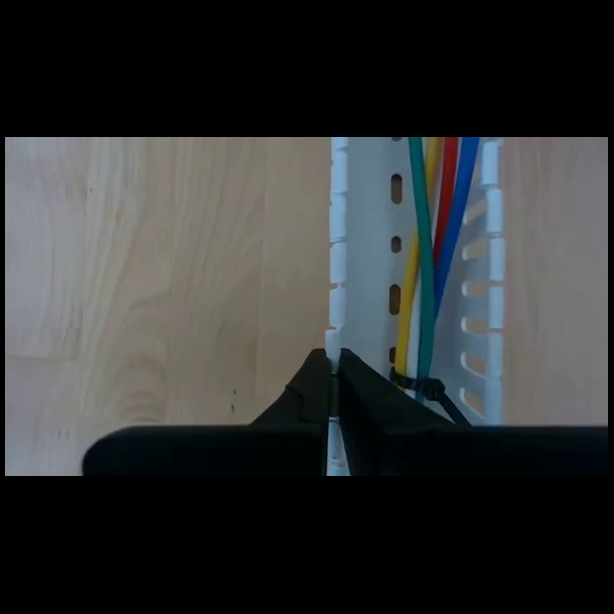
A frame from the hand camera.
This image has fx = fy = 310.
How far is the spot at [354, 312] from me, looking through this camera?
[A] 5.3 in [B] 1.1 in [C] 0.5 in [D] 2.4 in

A

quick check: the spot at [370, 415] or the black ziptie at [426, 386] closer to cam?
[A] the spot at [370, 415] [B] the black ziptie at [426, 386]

A

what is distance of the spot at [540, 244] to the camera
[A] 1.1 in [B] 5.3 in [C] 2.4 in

B

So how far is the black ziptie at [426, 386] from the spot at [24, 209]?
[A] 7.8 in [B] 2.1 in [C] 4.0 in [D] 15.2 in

A

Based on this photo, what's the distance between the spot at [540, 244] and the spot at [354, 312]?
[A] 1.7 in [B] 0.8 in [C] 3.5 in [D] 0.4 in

C

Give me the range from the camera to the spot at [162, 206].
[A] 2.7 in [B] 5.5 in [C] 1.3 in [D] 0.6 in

B

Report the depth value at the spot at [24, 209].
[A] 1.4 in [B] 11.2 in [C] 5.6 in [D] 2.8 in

C

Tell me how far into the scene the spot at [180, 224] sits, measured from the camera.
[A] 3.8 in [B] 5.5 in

B

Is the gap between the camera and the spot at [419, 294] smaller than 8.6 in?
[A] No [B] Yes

B

